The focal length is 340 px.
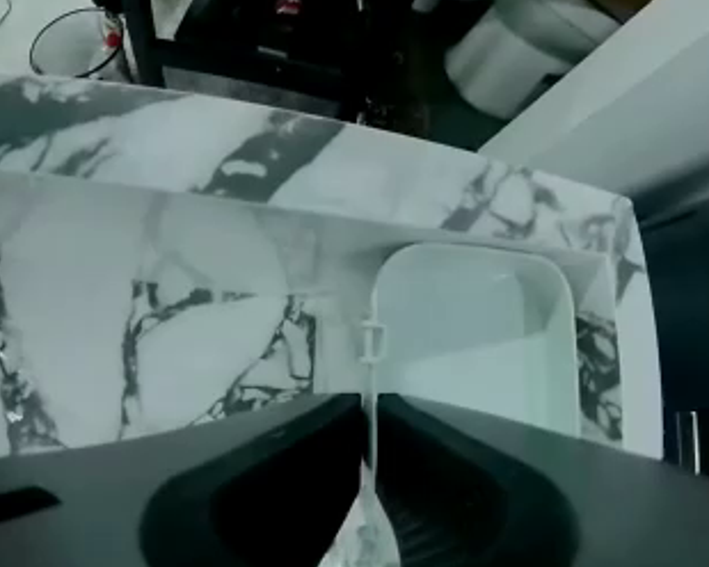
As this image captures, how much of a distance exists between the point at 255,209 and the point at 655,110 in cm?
53.9

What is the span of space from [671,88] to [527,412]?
1.495ft

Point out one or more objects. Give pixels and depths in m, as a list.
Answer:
- sink (83, 264): 0.205 m

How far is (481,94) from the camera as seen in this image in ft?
2.498

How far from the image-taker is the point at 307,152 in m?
0.084

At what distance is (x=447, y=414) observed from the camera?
0.313ft

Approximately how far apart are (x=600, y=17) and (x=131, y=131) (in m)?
0.738

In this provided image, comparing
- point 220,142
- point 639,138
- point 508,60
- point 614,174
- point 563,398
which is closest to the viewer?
point 220,142

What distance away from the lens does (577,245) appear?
0.356ft

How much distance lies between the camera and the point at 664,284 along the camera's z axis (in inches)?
12.73

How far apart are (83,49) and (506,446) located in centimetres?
138.9

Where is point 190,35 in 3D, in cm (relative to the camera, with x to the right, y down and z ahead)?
(-32.8, -46.6, 53.1)

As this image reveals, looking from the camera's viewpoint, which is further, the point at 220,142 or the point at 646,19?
the point at 646,19

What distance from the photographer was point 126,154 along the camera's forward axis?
0.234 feet

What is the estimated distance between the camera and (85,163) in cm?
6.8

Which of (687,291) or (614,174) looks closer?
(687,291)

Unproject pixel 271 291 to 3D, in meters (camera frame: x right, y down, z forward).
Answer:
(-0.058, 0.006, 0.238)

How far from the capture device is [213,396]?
0.222 m
